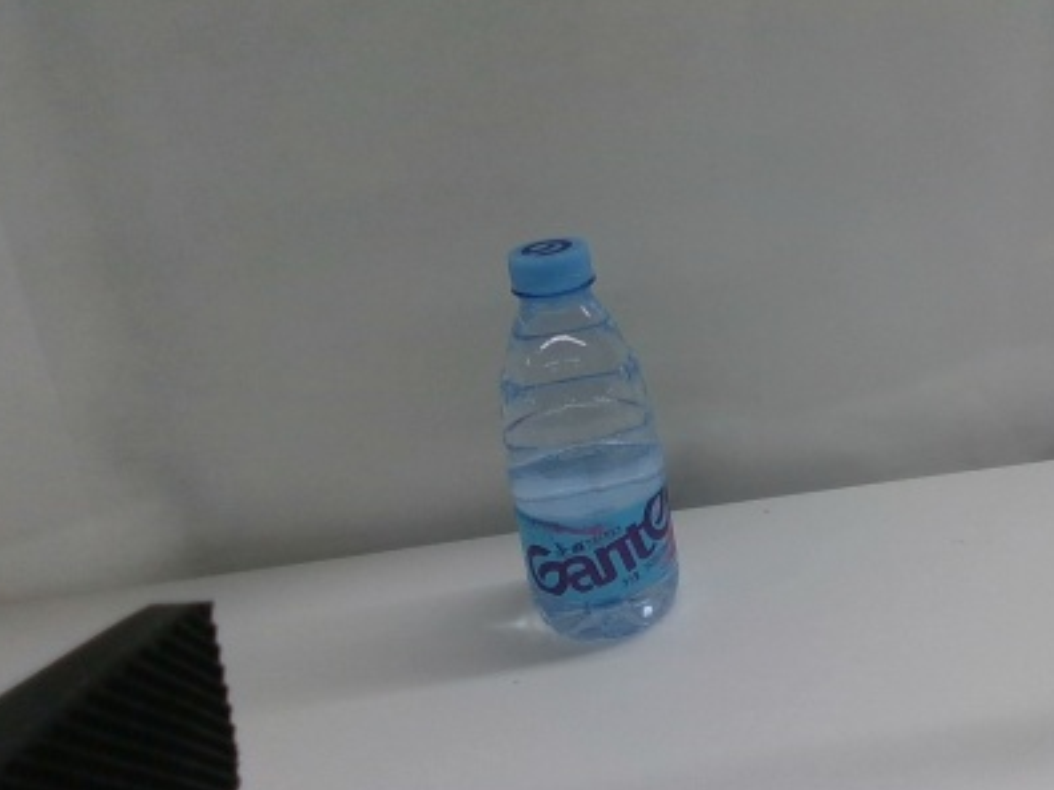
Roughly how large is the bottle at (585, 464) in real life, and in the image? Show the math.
Physical size ≈ 16.7 cm
Opposite edges: (548, 241), (614, 638)
Size in pixels = √((614 - 548)² + (638 - 241)²) = 402 px
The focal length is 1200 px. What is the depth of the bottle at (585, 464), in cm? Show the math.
Distance from the camera = focal length · physical size / size in pixels = 1200 · 16.7 / 402 = 49.9 cm
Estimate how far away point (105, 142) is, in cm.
55.1
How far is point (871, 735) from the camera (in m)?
0.429
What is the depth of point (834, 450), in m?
0.637
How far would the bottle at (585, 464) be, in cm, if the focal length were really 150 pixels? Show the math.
Distance from the camera = focal length · physical size / size in pixels = 150 · 16.7 / 402 = 6.2 cm
